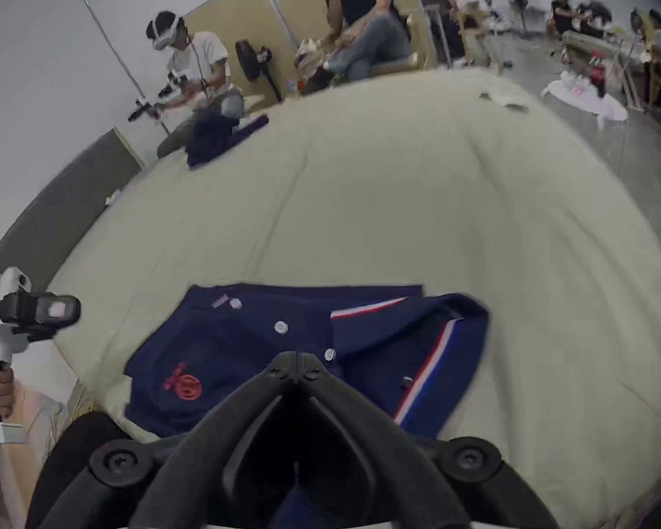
Query: What's the depth to the point at column 424, row 419?
A) 0.285 m
B) 0.157 m
Result: B) 0.157 m
Query: Nearer to camera: the point at column 504, row 341, or the point at column 135, row 67?
A) the point at column 504, row 341
B) the point at column 135, row 67
Result: A) the point at column 504, row 341
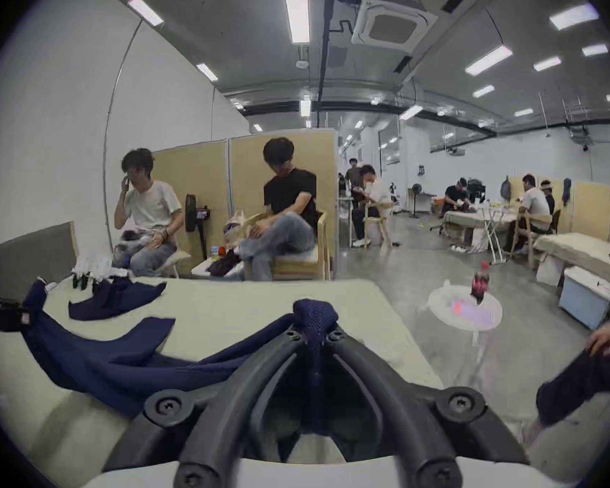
Query: What's the depth to the point at column 363, row 107?
A) 10.398 m
B) 2.847 m
C) 5.441 m
D) 19.874 m
Result: C) 5.441 m
Query: Nearer to camera: the point at column 456, row 210, or the point at column 397, row 220?
A) the point at column 397, row 220
B) the point at column 456, row 210
Result: B) the point at column 456, row 210
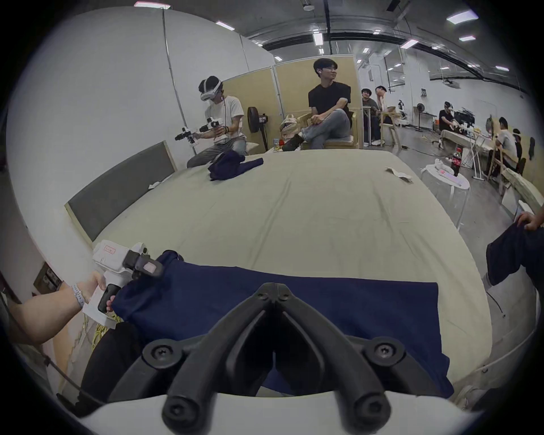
Query: What's the depth to the point at column 372, row 134?
A) 2.475 m
B) 1.605 m
C) 5.884 m
D) 3.816 m
Result: A) 2.475 m
Query: Nearer to camera: the point at column 369, row 212, or the point at column 174, row 92?
A) the point at column 369, row 212
B) the point at column 174, row 92
Result: A) the point at column 369, row 212
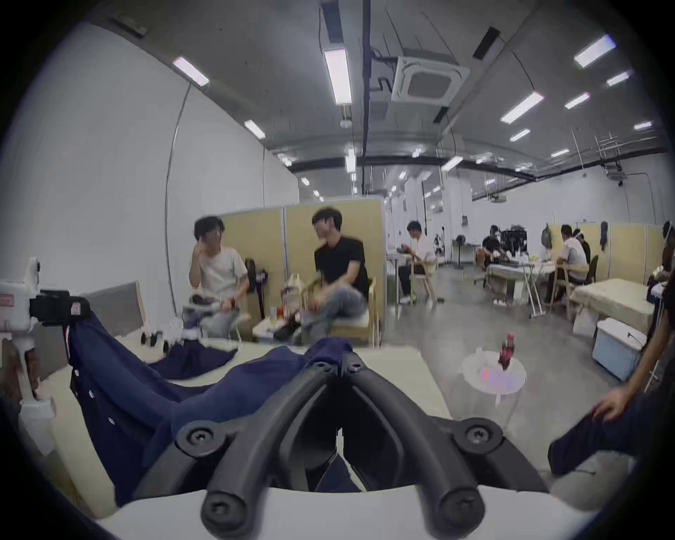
Query: What's the depth to the point at column 211, row 121?
A) 0.841 m
B) 1.829 m
Result: B) 1.829 m
Query: Nearer to camera: the point at column 464, row 311, or the point at column 414, row 256?
A) the point at column 414, row 256
B) the point at column 464, row 311
Result: B) the point at column 464, row 311
